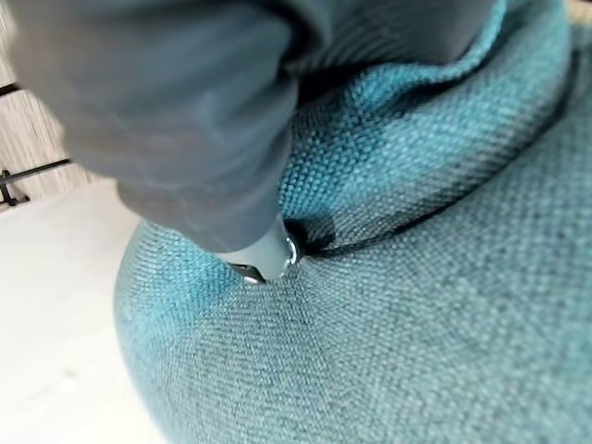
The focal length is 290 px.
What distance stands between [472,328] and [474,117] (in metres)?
0.053

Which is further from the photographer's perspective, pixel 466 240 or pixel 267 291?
pixel 267 291

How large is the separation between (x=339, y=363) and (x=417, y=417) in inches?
1.00

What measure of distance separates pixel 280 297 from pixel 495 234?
6.7cm

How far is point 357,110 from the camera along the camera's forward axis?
0.258 ft

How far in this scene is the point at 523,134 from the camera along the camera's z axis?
2.87 inches

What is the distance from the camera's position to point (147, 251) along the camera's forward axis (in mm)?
116

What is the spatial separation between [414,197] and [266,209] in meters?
0.043

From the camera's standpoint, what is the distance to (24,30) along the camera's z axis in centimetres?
4.1

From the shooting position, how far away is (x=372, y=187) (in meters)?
0.085

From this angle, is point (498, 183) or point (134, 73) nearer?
point (134, 73)

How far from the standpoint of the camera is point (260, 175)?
0.068 m

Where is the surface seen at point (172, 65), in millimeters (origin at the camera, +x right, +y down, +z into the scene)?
(-17, -26, 44)

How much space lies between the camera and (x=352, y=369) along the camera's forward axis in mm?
94

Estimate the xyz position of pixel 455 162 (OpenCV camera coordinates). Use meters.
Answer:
(0.046, -0.020, 0.078)

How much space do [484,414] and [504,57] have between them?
0.271 feet

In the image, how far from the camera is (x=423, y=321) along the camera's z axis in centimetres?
8.2

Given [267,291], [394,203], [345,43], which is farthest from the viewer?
[267,291]

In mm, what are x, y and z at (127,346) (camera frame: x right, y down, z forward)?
(-72, 50, 135)

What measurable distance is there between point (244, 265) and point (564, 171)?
84mm

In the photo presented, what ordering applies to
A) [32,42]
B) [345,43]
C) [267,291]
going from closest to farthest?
[32,42] < [345,43] < [267,291]

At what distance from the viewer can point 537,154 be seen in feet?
0.227

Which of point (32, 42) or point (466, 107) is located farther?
point (466, 107)
